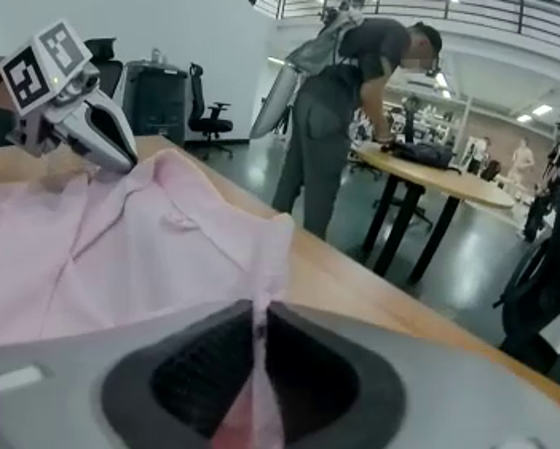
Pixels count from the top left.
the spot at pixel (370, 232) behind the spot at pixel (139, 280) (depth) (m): 1.58
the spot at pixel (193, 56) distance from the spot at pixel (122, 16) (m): 1.05
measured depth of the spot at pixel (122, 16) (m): 1.65
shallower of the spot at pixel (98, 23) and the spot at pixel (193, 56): spot at pixel (98, 23)
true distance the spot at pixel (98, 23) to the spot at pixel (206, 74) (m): 1.54
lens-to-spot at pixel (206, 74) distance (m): 2.80
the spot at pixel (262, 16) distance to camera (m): 3.01
